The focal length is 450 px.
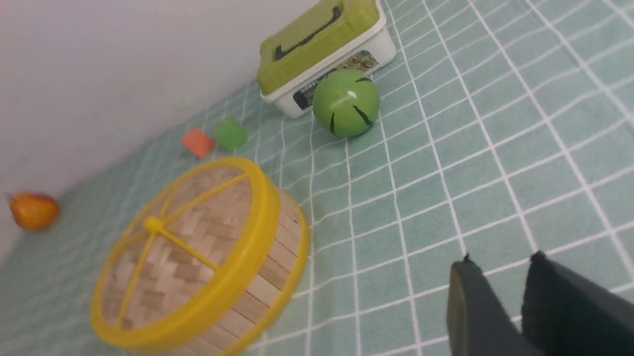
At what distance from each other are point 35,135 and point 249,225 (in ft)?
2.420

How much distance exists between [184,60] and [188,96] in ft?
0.245

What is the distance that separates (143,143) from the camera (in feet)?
3.064

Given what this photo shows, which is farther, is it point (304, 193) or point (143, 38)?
point (143, 38)

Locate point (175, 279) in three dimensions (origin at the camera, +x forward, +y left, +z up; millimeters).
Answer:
(396, 126, -87)

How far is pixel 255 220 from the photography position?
40.0 cm

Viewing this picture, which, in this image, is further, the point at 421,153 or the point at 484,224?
the point at 421,153

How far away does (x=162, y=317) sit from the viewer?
0.367 meters

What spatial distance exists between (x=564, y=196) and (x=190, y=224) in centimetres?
32.3

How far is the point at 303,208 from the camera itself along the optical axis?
19.42 inches

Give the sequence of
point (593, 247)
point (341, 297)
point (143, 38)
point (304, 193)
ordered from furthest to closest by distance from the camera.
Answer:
point (143, 38), point (304, 193), point (341, 297), point (593, 247)

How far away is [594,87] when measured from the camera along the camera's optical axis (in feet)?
1.205

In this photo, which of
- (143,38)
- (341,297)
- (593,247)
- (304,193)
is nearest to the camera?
(593,247)

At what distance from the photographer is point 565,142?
1.166 feet

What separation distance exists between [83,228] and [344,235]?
0.605 metres

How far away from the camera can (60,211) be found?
38.07 inches

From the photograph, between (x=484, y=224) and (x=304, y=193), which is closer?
(x=484, y=224)

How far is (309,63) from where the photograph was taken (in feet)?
1.876

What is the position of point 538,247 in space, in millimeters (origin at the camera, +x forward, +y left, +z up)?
(321, -157, -48)

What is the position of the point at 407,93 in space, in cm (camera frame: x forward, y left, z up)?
(50.7, -10.1, 9.9)

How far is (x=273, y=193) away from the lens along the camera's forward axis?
1.432 feet

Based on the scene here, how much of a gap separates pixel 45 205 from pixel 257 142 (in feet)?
1.873

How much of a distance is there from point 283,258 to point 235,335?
0.256 feet
